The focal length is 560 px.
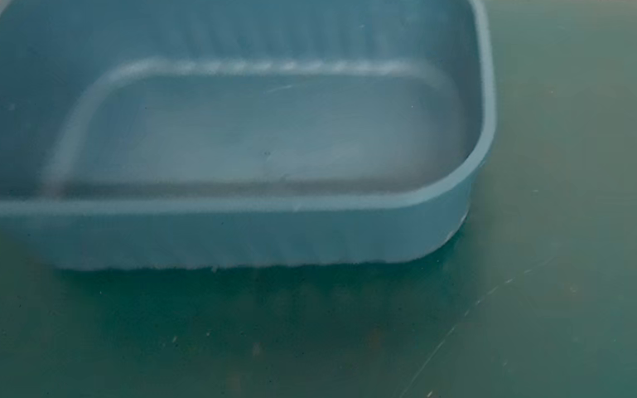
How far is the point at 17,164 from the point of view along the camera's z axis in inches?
13.18

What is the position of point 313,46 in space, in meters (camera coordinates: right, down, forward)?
(0.002, -0.087, 0.365)

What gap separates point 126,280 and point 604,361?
0.23 m

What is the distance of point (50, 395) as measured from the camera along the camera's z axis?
10.74 inches

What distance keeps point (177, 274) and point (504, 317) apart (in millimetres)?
160

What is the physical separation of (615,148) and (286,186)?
0.19 metres

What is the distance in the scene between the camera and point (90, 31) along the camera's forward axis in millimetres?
378

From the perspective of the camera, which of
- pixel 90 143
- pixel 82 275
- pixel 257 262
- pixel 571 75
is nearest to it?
pixel 257 262

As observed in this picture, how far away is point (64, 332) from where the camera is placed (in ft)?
0.96

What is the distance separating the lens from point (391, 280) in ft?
0.90

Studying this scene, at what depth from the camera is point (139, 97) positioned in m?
0.38

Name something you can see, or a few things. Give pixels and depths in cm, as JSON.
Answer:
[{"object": "blue-grey storage box", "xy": [211, 110], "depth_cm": 36.4}]

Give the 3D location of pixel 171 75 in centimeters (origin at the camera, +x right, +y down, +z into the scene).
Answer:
(-8.2, -6.8, 38.7)

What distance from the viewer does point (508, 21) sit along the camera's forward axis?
374 millimetres

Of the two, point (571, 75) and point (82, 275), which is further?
point (571, 75)

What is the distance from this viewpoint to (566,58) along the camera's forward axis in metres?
0.34

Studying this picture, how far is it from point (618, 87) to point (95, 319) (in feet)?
1.01

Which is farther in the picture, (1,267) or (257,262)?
(1,267)
